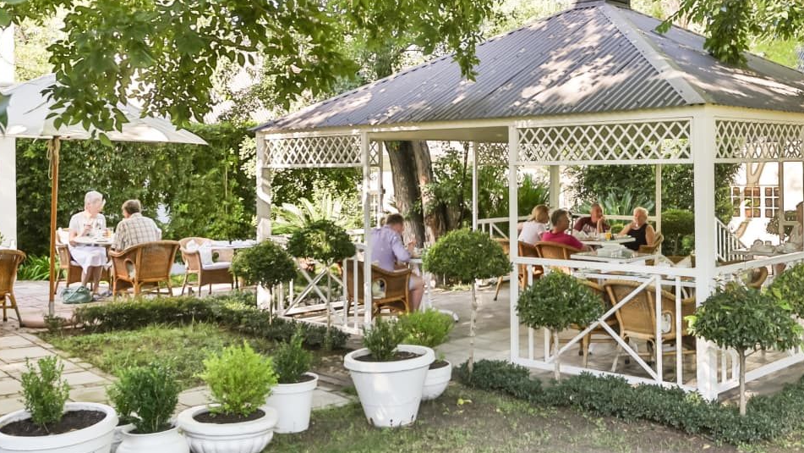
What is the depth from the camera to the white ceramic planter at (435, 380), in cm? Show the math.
Opposite edges: (443, 359), (432, 400)
True size across the view ~ 36.1 cm
Apparent size = sqrt((443 - 432)**2 + (400 - 359)**2) = 42 px
Focal length ~ 840 px
Depth = focal length * true size / apparent size = 840 * 36.1 / 42 = 722.0 cm
